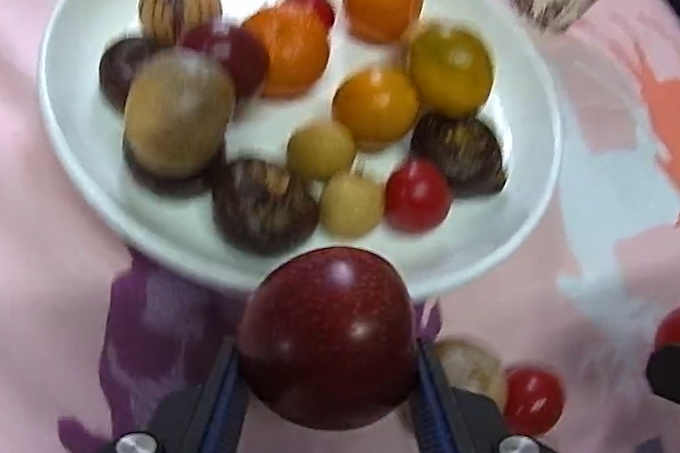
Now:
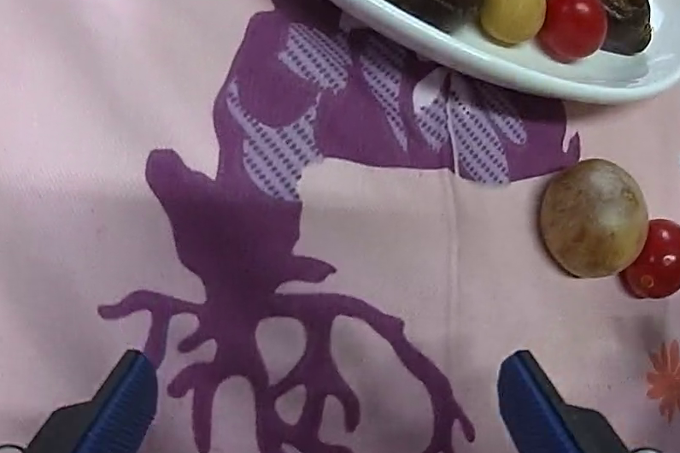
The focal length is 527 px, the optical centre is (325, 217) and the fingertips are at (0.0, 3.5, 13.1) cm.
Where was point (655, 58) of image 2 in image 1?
[515, 196]
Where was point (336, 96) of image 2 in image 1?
[197, 345]
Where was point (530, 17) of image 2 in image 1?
[369, 214]
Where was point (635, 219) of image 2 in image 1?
[485, 393]
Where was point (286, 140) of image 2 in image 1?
[164, 390]
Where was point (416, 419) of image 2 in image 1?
out of view
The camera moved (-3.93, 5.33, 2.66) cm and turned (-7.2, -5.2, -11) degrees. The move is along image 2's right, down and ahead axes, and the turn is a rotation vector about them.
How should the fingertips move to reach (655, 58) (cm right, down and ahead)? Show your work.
In image 1: (515, 196)
Lens distortion: too large to triangulate
Depth: about 19.9 cm
Right of the camera: about 15.2 cm
Down from the camera: about -7.3 cm
From the fingertips = (right, down, depth) - fingertips = (15.2, -7.3, 19.9) - (0.0, 3.5, 13.1) = (15.2, -10.8, 6.8) cm
Between the fingers? no
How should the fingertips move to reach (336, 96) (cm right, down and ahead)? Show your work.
In image 1: (197, 345)
Lens distortion: small
Without the rotation = (197, 345) rotated by (7.2, 5.2, 11) degrees = (234, 254)
Shift in y = 254 - 96 = 158 px
Pixels from centre = 254 - 217 = 37 px
Depth = (focal length * move down - pixels from centre * move ahead) / shift = (527 * 5.33 - 37 * 2.66) / 158 = (2808.91 - 98.42) / 158 = 2710.49 / 158 = 17.2 cm
Right of the camera = (x - centre x) * depth / focal length = (336 - 325) * 17.2 / 527 = 0.4 cm
Down from the camera = (y - centre y) * depth / focal length = (96 - 217) * 17.2 / 527 = -3.9 cm
From the fingertips = (right, down, depth) - fingertips = (0.4, -3.9, 17.2) - (0.0, 3.5, 13.1) = (0.4, -7.4, 4.1) cm
Between the fingers? no
